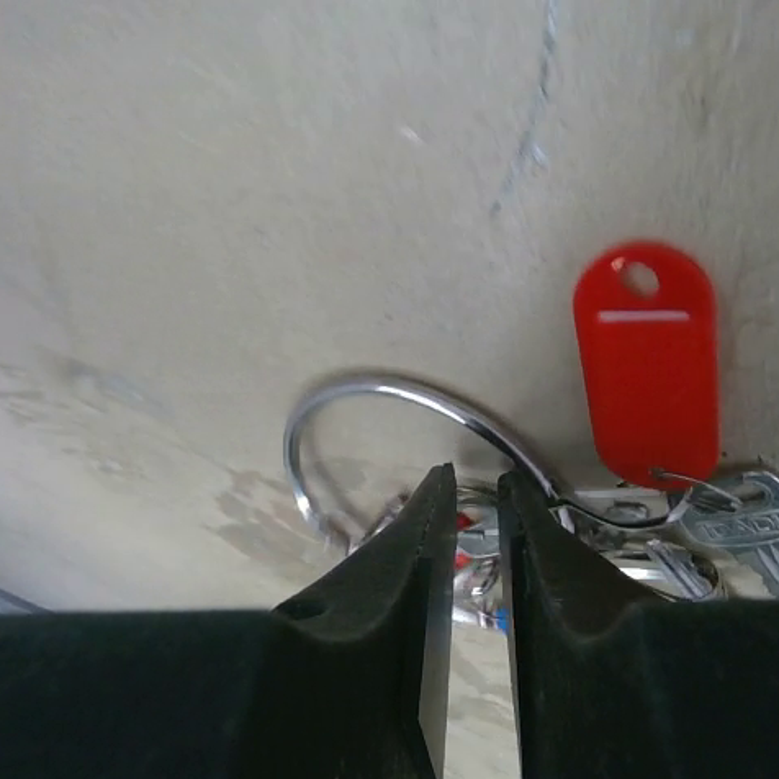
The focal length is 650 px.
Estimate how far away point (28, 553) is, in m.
0.476
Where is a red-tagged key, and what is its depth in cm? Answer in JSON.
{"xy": [643, 303], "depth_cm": 9.9}
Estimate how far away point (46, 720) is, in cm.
3.1
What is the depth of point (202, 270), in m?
0.144
